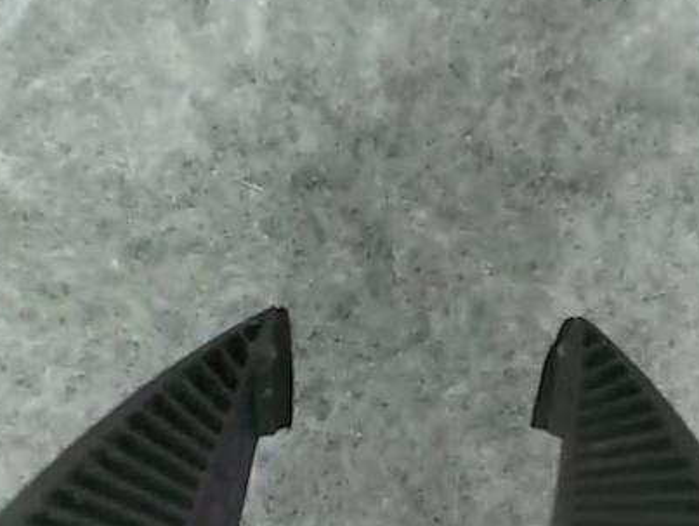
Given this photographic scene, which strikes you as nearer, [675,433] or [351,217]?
[675,433]

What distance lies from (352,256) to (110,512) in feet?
0.225

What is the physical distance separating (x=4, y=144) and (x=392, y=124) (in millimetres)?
70

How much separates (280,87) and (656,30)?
71 mm

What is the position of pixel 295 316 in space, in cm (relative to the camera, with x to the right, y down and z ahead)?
(-1.0, 1.0, 14.5)

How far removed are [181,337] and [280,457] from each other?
0.029 m

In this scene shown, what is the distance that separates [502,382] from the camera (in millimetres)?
149

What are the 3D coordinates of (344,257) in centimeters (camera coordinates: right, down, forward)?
(-0.1, -0.1, 14.5)

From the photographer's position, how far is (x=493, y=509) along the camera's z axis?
151mm

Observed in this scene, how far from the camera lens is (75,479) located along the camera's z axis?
0.300 feet

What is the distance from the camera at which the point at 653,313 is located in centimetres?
14.9

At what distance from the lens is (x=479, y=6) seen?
141 mm

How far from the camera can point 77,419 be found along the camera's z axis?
0.144 metres

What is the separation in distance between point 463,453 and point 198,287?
0.058 metres

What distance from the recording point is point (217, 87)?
0.140 m

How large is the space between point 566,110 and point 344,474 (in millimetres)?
79

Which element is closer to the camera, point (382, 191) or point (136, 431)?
point (136, 431)

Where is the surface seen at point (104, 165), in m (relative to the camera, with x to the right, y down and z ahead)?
(-0.044, -0.017, 0.140)

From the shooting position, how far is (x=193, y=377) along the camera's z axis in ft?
0.369

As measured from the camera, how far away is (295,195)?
0.469ft

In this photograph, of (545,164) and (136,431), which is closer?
(136,431)
